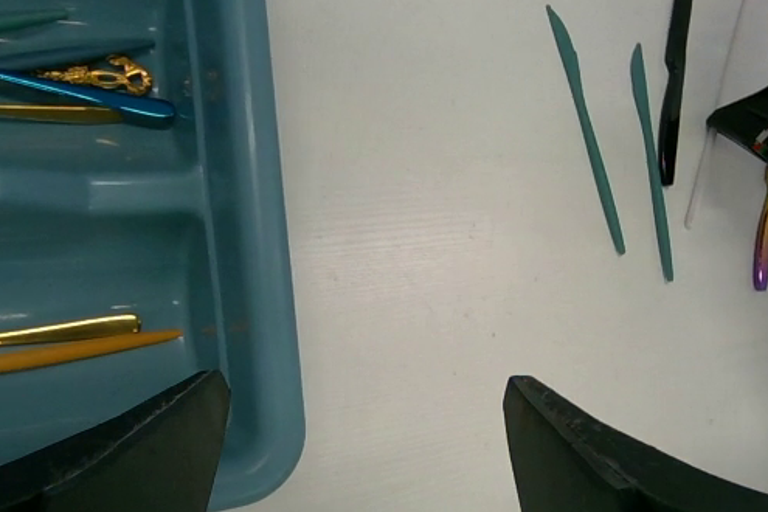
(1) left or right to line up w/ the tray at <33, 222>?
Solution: left
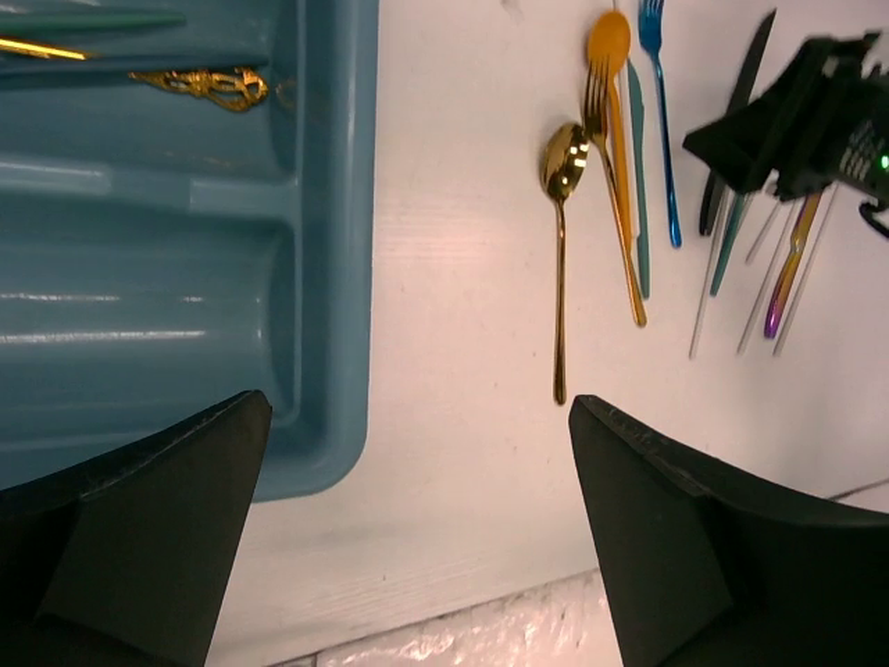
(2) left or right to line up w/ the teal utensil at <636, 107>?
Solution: right
